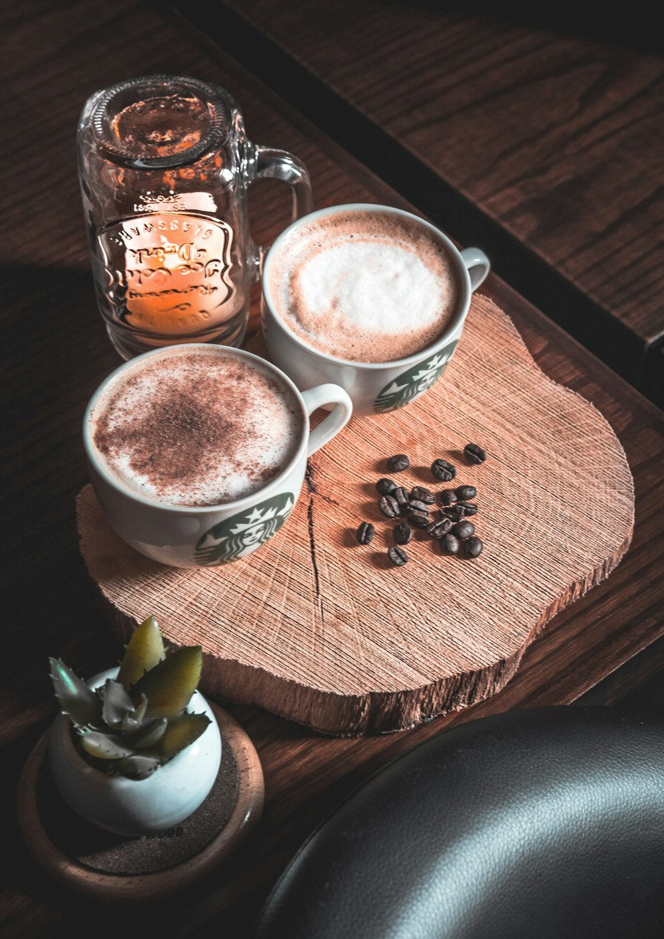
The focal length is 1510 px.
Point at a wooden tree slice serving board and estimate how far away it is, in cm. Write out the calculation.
Position in the image: (423, 607)
Opposite edges: (123, 637), (619, 446)
Size in pixels = √((619 - 123)² + (637 - 446)²) = 532 px
Actual size ≈ 25.5 cm
Depth = focal length · actual size / size in pixels = 1510 · 25.5 / 532 = 72.4 cm
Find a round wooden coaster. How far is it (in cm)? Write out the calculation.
Position in the image: (143, 853)
Opposite edges: (30, 851), (261, 805)
Size in pixels = √((261 - 30)² + (851 - 805)²) = 236 px
Actual size ≈ 10.2 cm
Depth = focal length · actual size / size in pixels = 1510 · 10.2 / 236 = 65.3 cm
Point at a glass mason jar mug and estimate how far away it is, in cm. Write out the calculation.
Position in the image: (172, 210)
Opposite edges: (167, 75), (178, 342)
Size in pixels = √((178 - 167)² + (342 - 75)²) = 267 px
Actual size ≈ 13.6 cm
Depth = focal length · actual size / size in pixels = 1510 · 13.6 / 267 = 76.9 cm
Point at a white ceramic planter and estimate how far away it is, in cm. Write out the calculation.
Position in the image: (137, 794)
Opposite edges: (54, 781), (216, 773)
Size in pixels = √((216 - 54)² + (781 - 773)²) = 162 px
Actual size ≈ 6.8 cm
Depth = focal length · actual size / size in pixels = 1510 · 6.8 / 162 = 63.4 cm
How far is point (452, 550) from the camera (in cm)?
73.2
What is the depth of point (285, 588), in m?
0.72
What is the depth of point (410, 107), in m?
1.03
